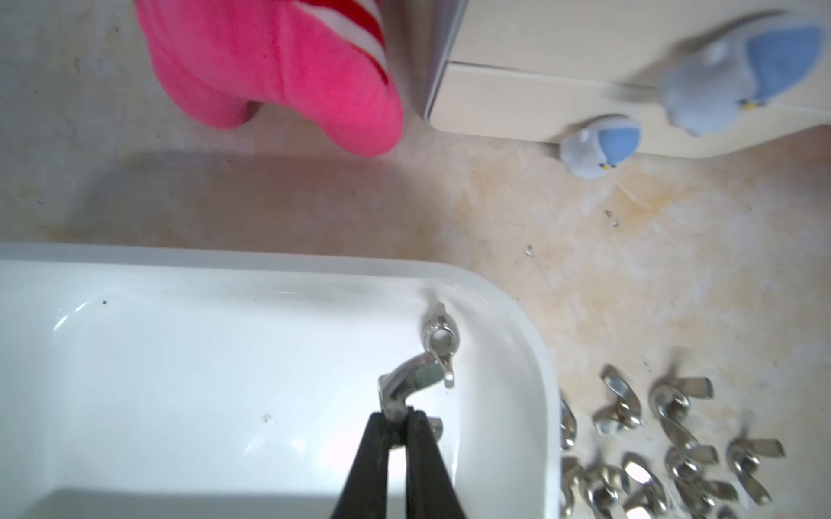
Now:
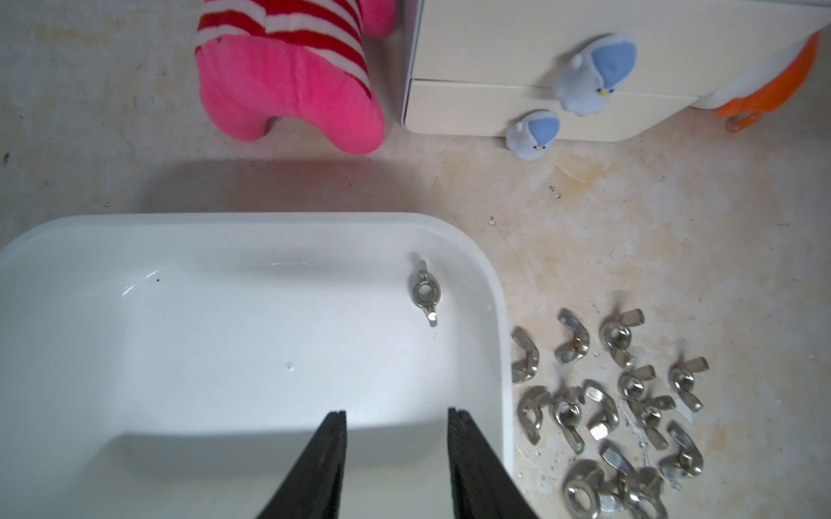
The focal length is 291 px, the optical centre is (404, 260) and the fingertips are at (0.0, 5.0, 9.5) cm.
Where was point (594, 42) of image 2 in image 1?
[751, 23]
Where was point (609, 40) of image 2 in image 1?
[782, 22]
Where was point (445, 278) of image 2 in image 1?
[469, 326]
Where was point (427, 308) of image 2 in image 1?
[442, 360]
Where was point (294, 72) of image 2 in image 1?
[277, 40]
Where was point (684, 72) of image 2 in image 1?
out of view
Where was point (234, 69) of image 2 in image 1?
[188, 31]
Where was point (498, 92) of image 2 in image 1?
[568, 88]
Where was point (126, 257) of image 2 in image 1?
[65, 282]
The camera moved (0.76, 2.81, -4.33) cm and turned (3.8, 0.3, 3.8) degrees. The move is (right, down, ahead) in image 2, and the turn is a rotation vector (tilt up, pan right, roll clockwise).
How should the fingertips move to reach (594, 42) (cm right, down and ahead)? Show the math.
In image 1: (751, 23)
Lens distortion: small
Corrected for the turn = (751, 23) rotated by (-3.8, -0.3, -3.8) degrees = (715, 34)
Shift in x = 715 - 594 = 121 px
Pixels from centre = 715 - 404 = 311 px
Depth = (focal length · move right - pixels from centre · move ahead) / shift = (291 · 0.76 - 311 · (-4.33)) / 121 = (221.16 - (-1346.63)) / 121 = 1567.79 / 121 = 13.0 cm
Right of the camera ≈ 8.6 cm
Down from the camera ≈ -9.2 cm
Offset = (right, down, depth) - fingertips = (8.6, -9.2, 13.0) - (0.0, 5.0, 9.5) = (8.6, -14.2, 3.5) cm
Between the fingers? no
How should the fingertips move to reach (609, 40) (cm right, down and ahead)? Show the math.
In image 1: (782, 22)
Lens distortion: small
Corrected for the turn = (782, 22) rotated by (-3.8, -0.3, -3.8) degrees = (744, 31)
Shift in x = 744 - 609 = 135 px
Pixels from centre = 744 - 404 = 340 px
Depth = (focal length · move right - pixels from centre · move ahead) / shift = (291 · 0.76 - 340 · (-4.33)) / 135 = (221.16 - (-1472.2)) / 135 = 1693.36 / 135 = 12.5 cm
Right of the camera ≈ 8.8 cm
Down from the camera ≈ -8.9 cm
Offset = (right, down, depth) - fingertips = (8.8, -8.9, 12.5) - (0.0, 5.0, 9.5) = (8.8, -13.9, 3.0) cm
Between the fingers? no
